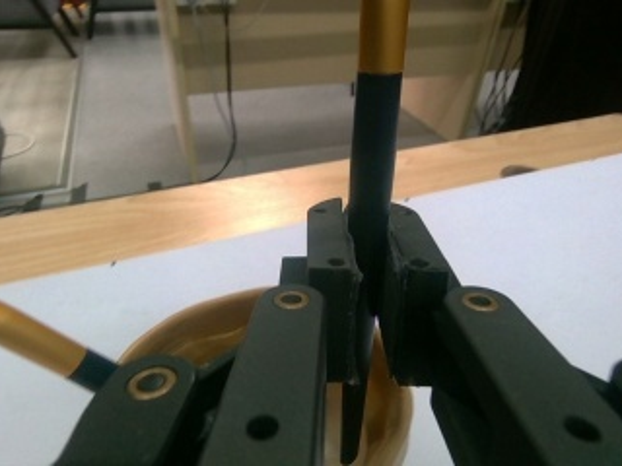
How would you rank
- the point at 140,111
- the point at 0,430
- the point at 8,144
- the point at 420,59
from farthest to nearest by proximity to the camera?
the point at 140,111, the point at 8,144, the point at 420,59, the point at 0,430

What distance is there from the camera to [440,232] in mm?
282

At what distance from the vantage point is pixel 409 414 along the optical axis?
0.09 meters

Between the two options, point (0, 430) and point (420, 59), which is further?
point (420, 59)

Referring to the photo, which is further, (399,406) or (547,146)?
(547,146)

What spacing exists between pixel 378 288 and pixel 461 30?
174.1 cm

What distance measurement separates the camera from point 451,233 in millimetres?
282

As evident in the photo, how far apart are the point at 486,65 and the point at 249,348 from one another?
186.3 centimetres

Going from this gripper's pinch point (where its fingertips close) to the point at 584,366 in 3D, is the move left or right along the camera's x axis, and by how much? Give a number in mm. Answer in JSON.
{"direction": "right", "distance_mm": 123}

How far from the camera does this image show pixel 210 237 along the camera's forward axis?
0.30 meters

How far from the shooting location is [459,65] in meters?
1.65

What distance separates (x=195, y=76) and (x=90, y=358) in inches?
55.40

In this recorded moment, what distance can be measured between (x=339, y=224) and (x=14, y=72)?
309.9cm

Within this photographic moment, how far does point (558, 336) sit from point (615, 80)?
3.804 feet

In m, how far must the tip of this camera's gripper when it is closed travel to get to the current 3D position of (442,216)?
0.20

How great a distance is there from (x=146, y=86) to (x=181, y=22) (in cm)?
127.1

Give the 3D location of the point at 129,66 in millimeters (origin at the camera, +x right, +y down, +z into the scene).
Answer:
(-1128, -1033, 2621)

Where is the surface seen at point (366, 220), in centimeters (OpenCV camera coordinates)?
(1.2, -0.3, 9.1)

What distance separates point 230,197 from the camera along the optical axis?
1.111ft

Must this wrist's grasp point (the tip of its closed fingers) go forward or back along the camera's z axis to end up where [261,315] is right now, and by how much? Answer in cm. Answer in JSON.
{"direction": "back", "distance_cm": 4.1}

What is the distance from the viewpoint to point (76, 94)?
2248 mm

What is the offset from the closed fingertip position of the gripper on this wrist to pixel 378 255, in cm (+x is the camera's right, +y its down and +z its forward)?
(0.4, 0.3, -1.8)

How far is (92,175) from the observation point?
1620mm

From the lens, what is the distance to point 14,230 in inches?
11.69

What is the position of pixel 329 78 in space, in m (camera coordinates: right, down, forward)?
(0.067, -0.555, 1.514)

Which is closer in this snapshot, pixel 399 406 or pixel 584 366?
pixel 399 406

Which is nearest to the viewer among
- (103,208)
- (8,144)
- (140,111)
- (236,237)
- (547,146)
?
(236,237)
